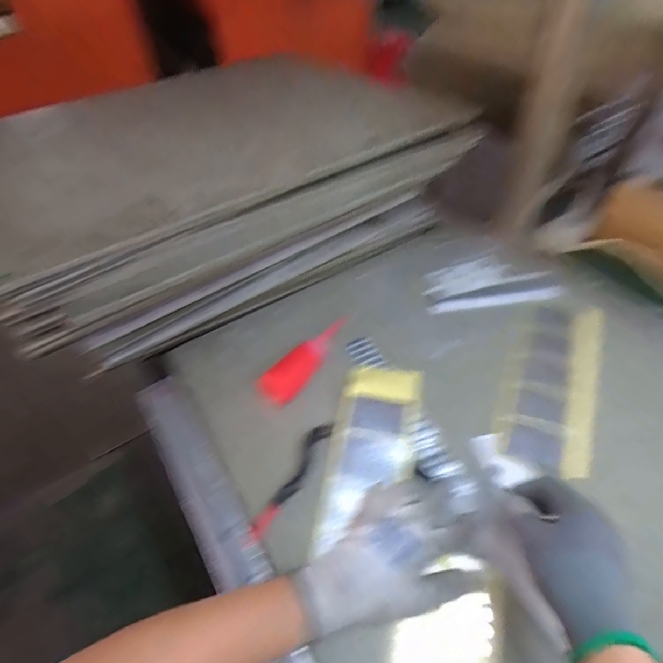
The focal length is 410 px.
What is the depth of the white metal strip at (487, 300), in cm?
65.7
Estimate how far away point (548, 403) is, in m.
0.538
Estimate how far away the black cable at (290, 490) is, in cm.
46.8
